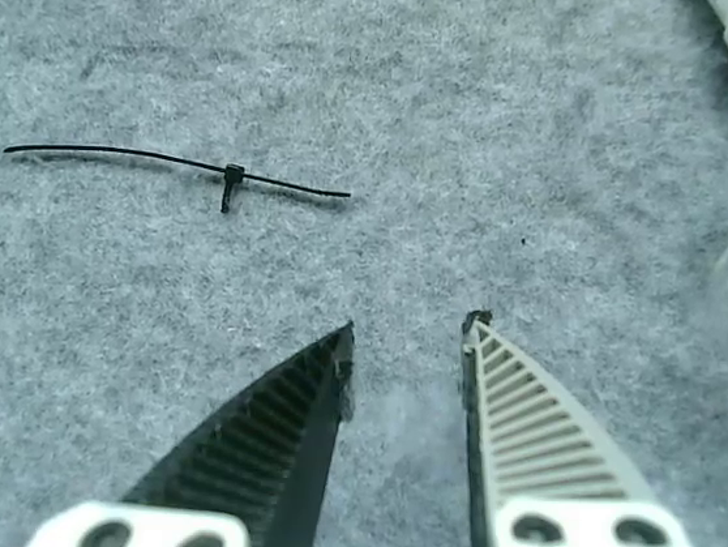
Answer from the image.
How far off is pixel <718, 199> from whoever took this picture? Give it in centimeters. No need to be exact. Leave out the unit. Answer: 15
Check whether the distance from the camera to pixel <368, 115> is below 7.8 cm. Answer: No
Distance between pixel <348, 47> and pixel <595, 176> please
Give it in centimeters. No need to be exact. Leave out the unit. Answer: 8
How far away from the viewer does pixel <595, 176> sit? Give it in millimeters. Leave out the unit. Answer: 152
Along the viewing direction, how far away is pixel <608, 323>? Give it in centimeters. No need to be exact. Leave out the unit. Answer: 15
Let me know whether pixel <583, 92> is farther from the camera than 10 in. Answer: No
